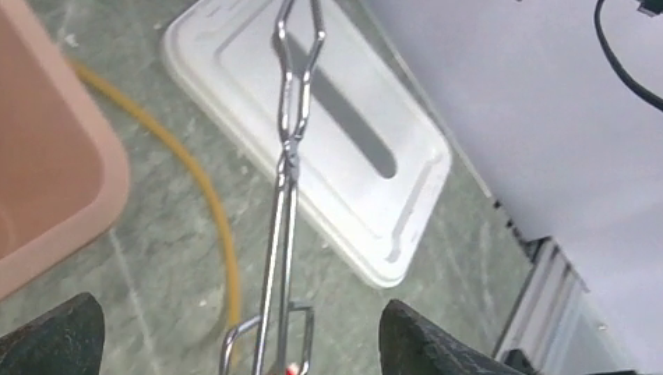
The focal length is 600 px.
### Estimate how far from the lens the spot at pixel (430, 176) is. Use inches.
24.4 in

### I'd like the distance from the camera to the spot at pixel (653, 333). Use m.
0.787 m

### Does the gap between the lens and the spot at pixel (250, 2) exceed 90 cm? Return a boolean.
false

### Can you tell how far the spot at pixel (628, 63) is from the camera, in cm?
63.8 cm

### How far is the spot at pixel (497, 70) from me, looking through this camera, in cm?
70.5 cm

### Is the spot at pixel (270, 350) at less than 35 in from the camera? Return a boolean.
true

